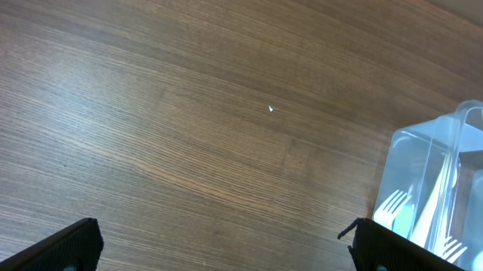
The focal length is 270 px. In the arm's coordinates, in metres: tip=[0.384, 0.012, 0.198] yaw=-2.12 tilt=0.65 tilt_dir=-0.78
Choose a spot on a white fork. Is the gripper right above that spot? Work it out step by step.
White fork: pixel (448, 250)
Where the gripper would land: (194, 198)
Offset right in the picture ≈ 0.331 m
Offset up in the picture ≈ -0.066 m
Picture right, in the arm's axes = (cos(yaw), sin(yaw)) = (cos(-2.12), sin(-2.12)) = (-0.522, -0.853)
Picture up, in the arm's axes = (-sin(yaw), cos(yaw)) = (0.853, -0.522)
Move = offset right × picture right + offset up × picture up = 0.331 × (-0.522, -0.853) + (-0.066) × (0.853, -0.522) = (-0.229, -0.248) m
Target = tip + move = (0.384, 0.012) + (-0.229, -0.248) = (0.155, -0.236) m
Length of the move = √((-0.229)² + (-0.248)²) = 0.338 m
Lined up (within 0.02 m)? 0.338 ≥ 0.02, so no
